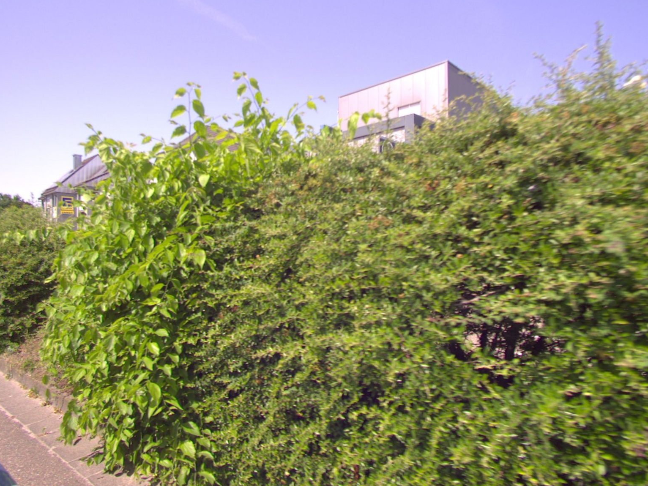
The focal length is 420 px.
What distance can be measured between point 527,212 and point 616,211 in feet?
0.79

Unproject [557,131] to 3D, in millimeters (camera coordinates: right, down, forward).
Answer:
(827, -384, 1524)

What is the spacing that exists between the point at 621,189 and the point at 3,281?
6.53 meters

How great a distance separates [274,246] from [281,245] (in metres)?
0.06

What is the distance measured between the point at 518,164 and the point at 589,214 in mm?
315

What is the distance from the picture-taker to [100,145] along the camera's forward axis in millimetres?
2190

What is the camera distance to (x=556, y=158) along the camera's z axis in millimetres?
1486

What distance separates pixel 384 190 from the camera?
2236 millimetres

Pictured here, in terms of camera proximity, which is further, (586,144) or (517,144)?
(517,144)

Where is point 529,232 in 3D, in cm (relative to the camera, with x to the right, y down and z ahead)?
(65, -3, 136)

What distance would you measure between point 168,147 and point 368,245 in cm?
141

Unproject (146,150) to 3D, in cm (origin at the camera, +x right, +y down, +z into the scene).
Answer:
(-106, -54, 249)

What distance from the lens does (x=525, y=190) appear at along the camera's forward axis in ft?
4.85

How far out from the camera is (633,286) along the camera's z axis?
1.14 metres

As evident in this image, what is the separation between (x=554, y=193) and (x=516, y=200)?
0.11 m

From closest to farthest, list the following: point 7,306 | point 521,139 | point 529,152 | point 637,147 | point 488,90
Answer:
point 637,147, point 529,152, point 521,139, point 488,90, point 7,306

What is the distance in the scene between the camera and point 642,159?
51.8 inches

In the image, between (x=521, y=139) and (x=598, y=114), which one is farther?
(x=521, y=139)

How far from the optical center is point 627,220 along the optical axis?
3.81ft

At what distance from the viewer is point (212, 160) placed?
36056 mm

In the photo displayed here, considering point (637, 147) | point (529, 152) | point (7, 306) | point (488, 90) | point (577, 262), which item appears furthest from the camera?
point (7, 306)

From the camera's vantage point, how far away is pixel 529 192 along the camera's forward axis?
1.43m

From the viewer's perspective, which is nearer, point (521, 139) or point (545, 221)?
point (545, 221)
